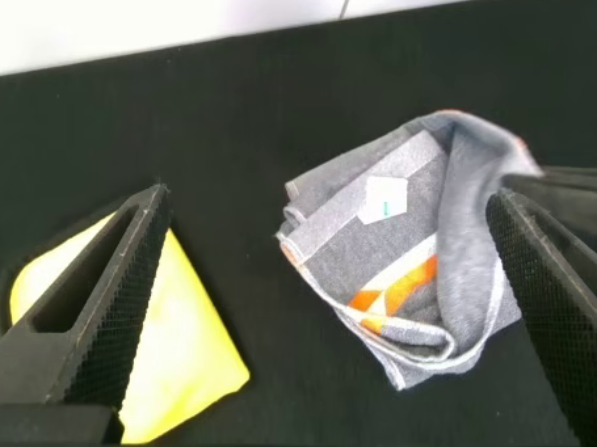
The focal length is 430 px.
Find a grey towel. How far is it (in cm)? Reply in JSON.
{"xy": [383, 236], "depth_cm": 32.5}
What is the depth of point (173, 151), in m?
0.366
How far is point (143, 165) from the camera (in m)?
0.358
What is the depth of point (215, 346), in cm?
28.7
